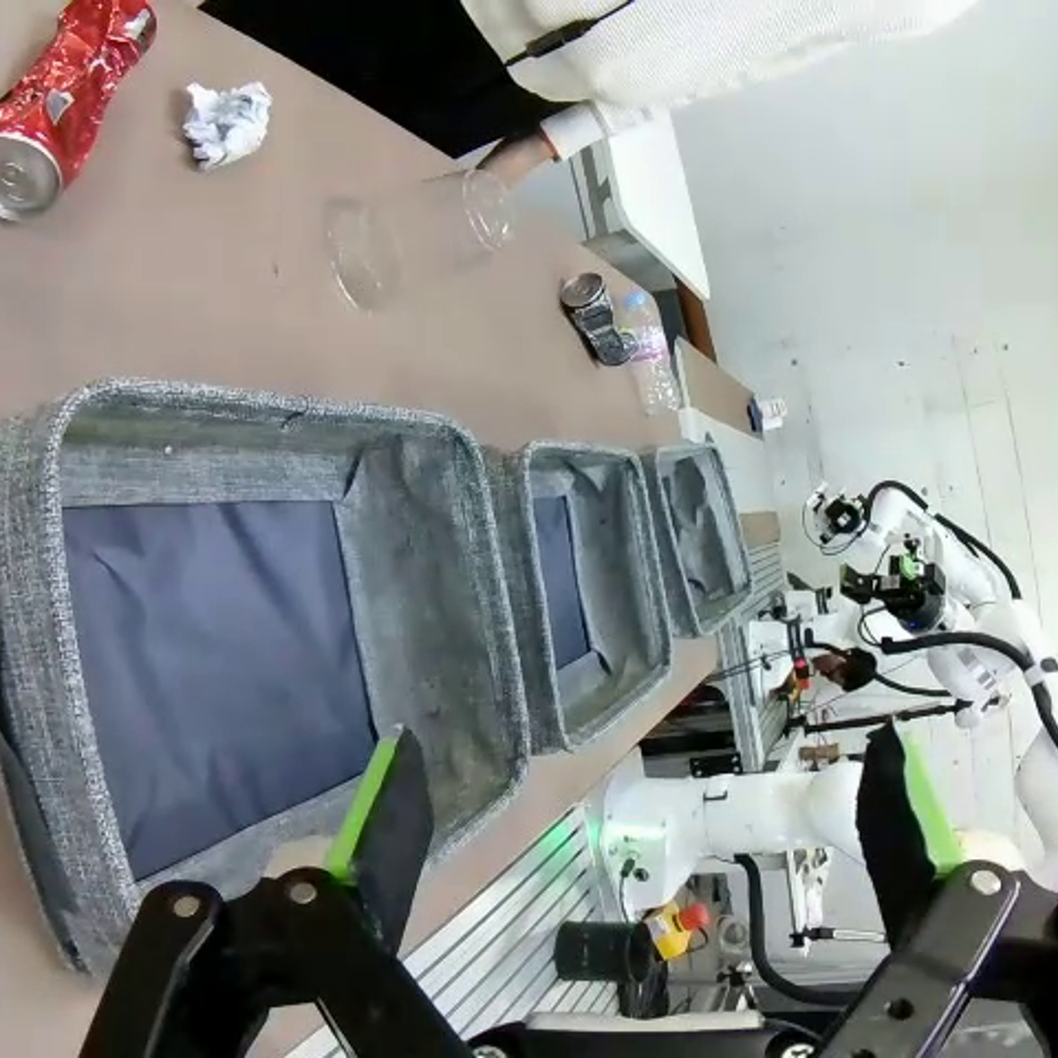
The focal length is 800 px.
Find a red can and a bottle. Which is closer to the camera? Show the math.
Red can: pixel (27, 148), depth ≈ 22.9 cm
Bottle: pixel (664, 391), depth ≈ 108.0 cm
Comparison: 22.9 < 108.0
Closer to the camera: red can
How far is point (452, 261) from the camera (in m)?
0.496
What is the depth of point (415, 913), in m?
0.464
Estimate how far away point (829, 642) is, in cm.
232.3
